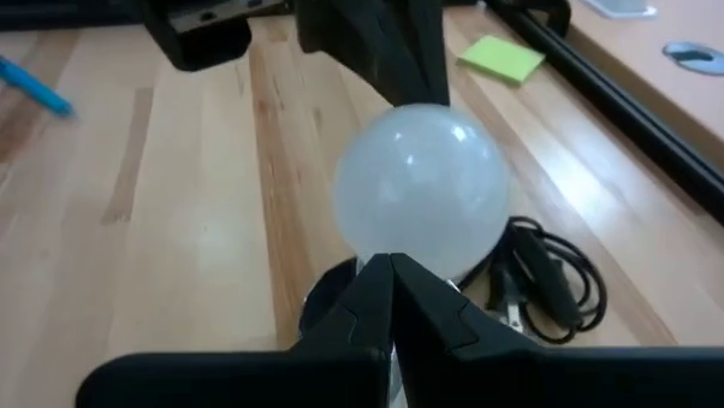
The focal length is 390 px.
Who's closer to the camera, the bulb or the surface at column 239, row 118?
The bulb
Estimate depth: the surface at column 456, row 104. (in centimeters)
38.1 centimetres
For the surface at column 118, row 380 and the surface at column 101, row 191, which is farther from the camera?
The surface at column 101, row 191
